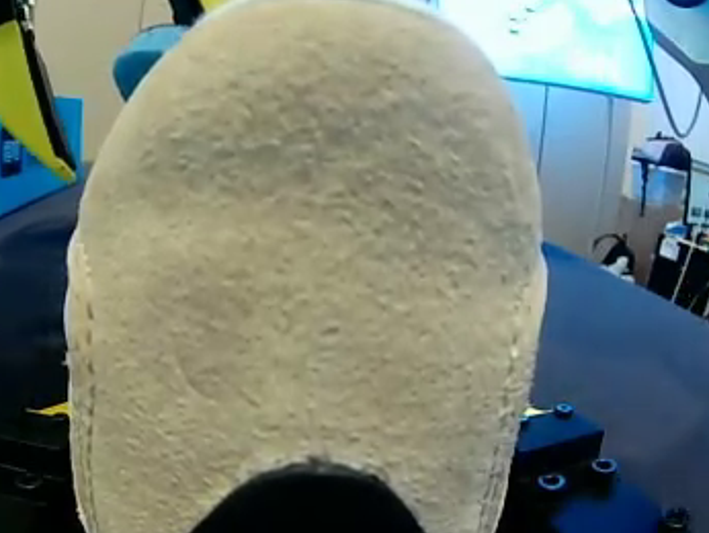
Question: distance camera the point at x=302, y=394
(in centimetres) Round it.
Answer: 5 centimetres

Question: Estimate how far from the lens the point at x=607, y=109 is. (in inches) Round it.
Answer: 78 inches

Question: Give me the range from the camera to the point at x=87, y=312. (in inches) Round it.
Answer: 2 inches

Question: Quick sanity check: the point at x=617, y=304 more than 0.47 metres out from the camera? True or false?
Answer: false

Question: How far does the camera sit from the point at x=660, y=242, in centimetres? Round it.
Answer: 209 centimetres

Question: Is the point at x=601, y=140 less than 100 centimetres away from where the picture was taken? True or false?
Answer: false

